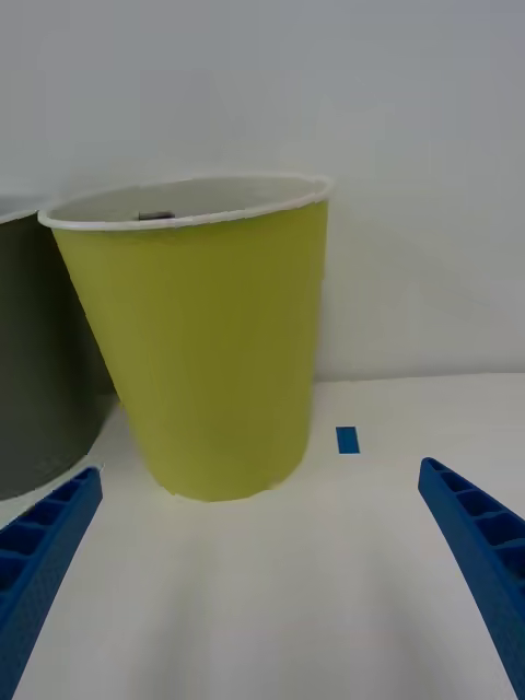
Query: Need to know the nearer one: the spot at pixel (x=26, y=338) or the spot at pixel (x=144, y=164).
Result: the spot at pixel (x=26, y=338)
Query: Identify whichever of the spot at pixel (x=336, y=622) and the spot at pixel (x=189, y=125) lies farther from the camera.
Result: the spot at pixel (x=189, y=125)
Query: What's the camera depth reading for the spot at pixel (x=423, y=171)?
Result: 38.8 cm
